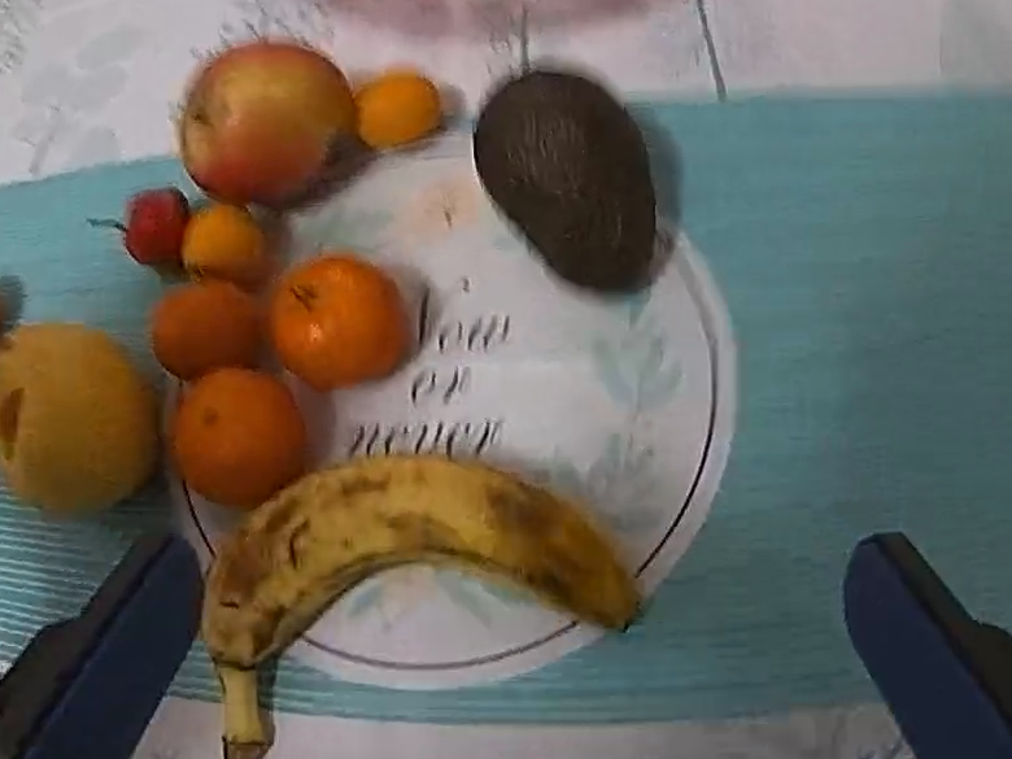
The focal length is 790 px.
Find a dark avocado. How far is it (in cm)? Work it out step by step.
Position in the image: (559, 151)
Endpoints: (501, 85), (653, 266)
Span in the image = √((653 - 501)² + (266 - 85)²) = 236 px
Actual span ≈ 7.8 cm
Depth = focal length · actual span / span in the image = 790 · 7.8 / 236 = 26.1 cm
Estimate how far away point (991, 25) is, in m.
0.310
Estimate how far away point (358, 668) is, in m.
0.225
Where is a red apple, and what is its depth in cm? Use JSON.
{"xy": [264, 109], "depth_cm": 26.1}
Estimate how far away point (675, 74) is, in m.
0.316
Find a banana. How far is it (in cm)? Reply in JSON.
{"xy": [350, 519], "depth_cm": 21.9}
